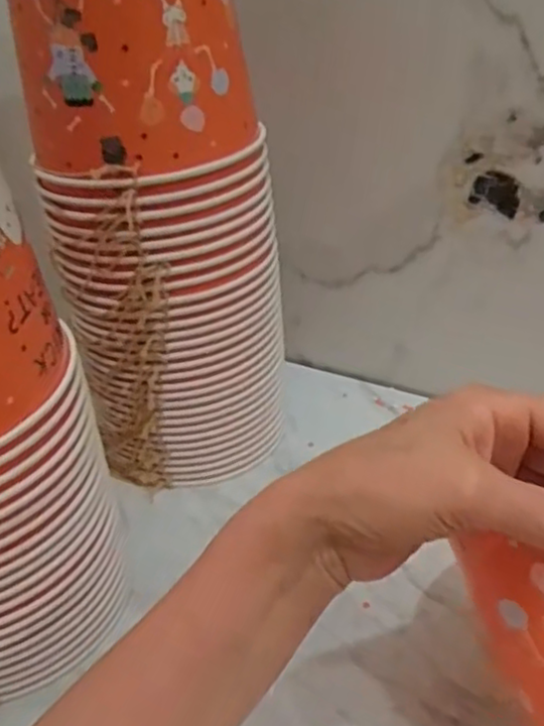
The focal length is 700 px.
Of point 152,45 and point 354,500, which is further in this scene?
point 152,45

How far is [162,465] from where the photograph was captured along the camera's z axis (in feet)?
1.808

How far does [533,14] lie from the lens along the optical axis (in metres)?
0.445

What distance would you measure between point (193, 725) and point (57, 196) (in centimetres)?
34.7

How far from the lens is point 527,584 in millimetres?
299

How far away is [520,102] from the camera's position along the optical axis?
476 millimetres

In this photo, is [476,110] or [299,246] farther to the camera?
[299,246]

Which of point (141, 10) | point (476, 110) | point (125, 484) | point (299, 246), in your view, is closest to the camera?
point (141, 10)

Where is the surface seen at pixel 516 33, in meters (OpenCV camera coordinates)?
(0.162, -0.218, 0.455)

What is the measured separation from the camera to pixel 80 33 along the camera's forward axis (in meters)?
0.397

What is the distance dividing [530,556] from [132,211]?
0.294 meters

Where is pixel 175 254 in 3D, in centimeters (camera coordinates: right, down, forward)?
(-6.3, -7.2, 46.2)

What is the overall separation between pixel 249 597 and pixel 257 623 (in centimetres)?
1.3

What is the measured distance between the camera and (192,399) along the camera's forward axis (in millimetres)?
532

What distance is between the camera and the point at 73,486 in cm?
40.2

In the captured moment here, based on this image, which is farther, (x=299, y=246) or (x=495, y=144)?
(x=299, y=246)

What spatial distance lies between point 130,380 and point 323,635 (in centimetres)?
22.1

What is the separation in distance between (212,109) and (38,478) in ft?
0.790

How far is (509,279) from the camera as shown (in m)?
0.549

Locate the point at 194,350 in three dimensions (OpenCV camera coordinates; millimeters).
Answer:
(-56, -9, 510)

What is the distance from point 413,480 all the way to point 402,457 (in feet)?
0.043

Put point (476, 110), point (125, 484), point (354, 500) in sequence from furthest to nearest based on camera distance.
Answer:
point (125, 484)
point (476, 110)
point (354, 500)

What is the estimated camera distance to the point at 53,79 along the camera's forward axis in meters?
0.407
